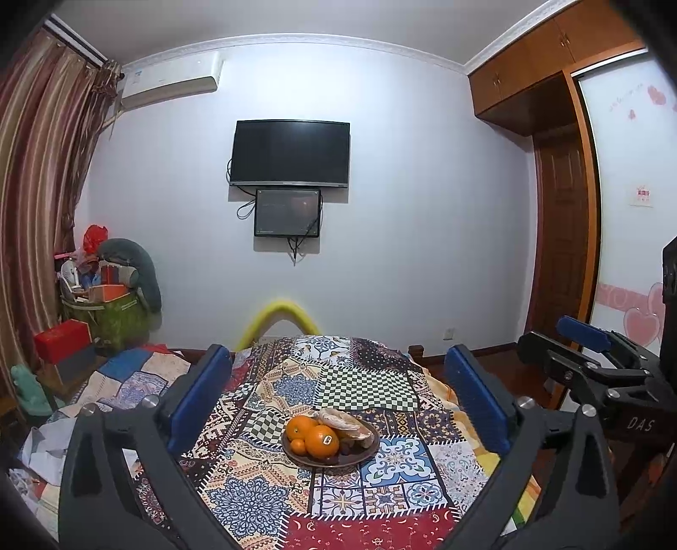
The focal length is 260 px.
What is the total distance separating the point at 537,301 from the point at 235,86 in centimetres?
294.1

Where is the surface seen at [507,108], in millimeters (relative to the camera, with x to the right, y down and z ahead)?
(1253, -1223, 1348)

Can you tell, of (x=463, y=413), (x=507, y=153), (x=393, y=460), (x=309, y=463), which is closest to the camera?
(x=309, y=463)

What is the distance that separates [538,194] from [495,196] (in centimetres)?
49.1

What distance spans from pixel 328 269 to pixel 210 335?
0.927m

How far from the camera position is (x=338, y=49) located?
55.75 inches

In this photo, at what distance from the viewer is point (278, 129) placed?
1.406m

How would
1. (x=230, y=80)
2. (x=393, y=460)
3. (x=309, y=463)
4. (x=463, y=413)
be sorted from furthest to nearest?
(x=230, y=80) > (x=463, y=413) > (x=393, y=460) > (x=309, y=463)

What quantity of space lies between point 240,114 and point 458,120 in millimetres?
1613

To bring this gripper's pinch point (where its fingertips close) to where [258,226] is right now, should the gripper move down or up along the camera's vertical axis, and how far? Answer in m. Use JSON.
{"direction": "up", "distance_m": 0.309}

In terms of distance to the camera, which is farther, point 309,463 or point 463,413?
point 463,413

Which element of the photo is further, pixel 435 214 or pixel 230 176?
pixel 435 214

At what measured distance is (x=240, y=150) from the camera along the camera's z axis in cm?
139.1

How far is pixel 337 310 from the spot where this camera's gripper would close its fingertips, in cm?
159.6

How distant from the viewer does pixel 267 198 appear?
4.799 ft

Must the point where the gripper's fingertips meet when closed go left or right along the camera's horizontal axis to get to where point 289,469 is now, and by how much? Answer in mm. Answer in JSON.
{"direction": "left", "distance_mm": 88}

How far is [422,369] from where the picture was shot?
2.712ft

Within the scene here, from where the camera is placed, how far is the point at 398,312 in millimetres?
1788

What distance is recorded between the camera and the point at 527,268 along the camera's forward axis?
1933mm

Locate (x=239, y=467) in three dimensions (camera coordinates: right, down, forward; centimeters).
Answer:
(-17.3, 33.7, 33.3)

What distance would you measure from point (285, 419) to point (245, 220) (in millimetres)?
1296

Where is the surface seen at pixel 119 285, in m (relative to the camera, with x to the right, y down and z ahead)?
(-1.374, 0.079, 1.190)

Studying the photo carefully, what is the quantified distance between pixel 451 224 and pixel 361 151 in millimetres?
818

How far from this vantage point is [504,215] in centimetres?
181.1

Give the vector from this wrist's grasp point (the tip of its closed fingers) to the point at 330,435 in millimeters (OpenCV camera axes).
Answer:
(-15, 253, 266)

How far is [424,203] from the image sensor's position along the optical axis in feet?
5.547

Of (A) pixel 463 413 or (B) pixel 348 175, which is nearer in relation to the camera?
(A) pixel 463 413
